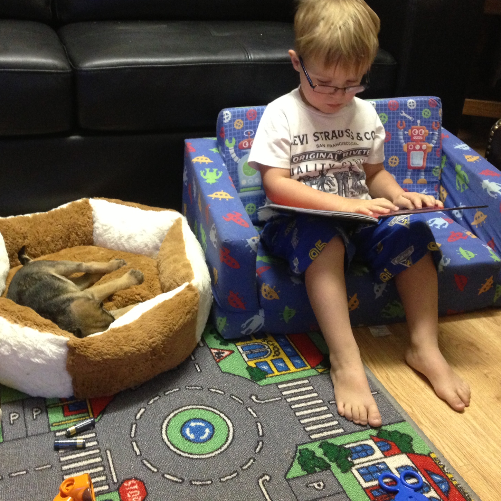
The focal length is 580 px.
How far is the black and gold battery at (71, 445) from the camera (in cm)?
108.8
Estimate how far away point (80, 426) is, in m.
1.125
